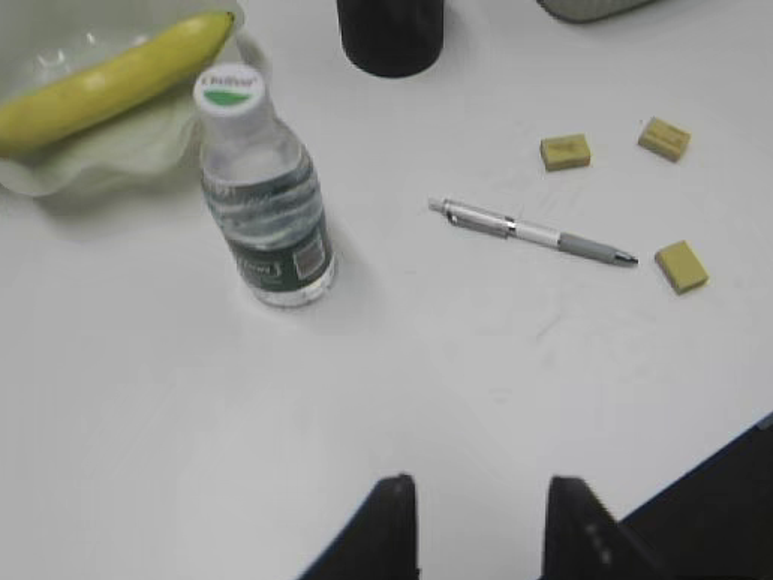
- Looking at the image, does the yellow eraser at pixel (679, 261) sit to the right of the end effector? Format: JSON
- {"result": true}
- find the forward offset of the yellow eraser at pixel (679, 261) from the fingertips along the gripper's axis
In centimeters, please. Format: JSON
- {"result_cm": 38}
